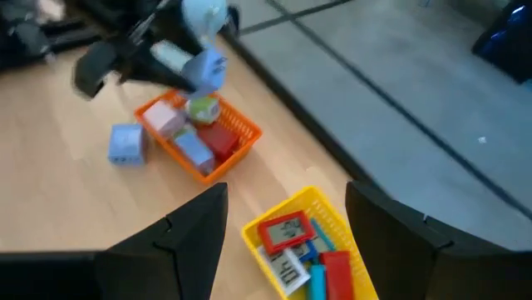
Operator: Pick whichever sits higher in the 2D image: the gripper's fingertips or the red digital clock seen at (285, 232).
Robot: The gripper's fingertips are higher in the 2D image.
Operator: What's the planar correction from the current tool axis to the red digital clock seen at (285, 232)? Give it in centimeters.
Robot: You'd move 1.3 centimeters right and 14.7 centimeters down.
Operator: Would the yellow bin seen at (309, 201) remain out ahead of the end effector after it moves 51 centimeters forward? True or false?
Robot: False.
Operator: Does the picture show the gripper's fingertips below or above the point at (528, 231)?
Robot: In the picture, the gripper's fingertips are above the point at (528, 231).
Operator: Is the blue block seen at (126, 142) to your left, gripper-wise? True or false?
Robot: True.
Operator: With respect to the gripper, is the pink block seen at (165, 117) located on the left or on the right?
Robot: Going by the photo, left.
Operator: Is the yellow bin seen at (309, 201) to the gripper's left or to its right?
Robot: The answer is right.
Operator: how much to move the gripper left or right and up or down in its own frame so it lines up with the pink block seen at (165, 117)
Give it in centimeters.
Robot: To line the gripper up with the pink block seen at (165, 117) in its own frame, it should move 15.0 centimeters left and 3.6 centimeters down.
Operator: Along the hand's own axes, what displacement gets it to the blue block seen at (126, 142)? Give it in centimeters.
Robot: Move 20.8 centimeters left, 7.0 centimeters down and 26.6 centimeters forward.
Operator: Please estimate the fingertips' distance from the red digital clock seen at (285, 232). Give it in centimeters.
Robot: Approximately 22.3 centimeters.
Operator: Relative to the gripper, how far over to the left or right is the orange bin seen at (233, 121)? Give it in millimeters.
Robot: My estimate is 58 millimeters left.
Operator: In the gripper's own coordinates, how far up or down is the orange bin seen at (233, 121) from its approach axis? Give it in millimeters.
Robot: Go 51 millimeters down.
